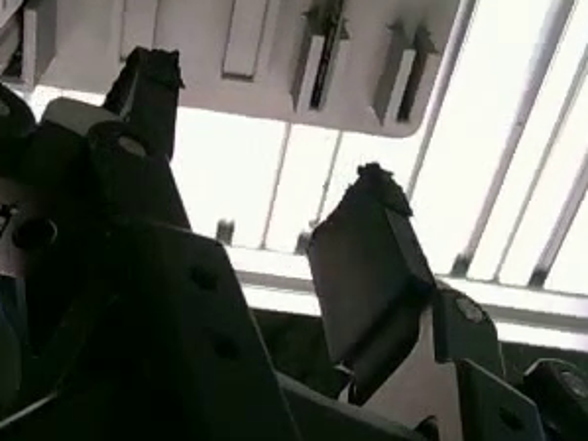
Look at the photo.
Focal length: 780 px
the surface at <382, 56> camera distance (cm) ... 32.9
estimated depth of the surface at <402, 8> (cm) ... 31.9
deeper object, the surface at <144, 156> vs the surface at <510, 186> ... surface at <510, 186>
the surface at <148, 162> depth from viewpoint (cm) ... 10.9
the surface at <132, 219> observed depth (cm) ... 9.5
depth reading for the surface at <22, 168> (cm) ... 9.9
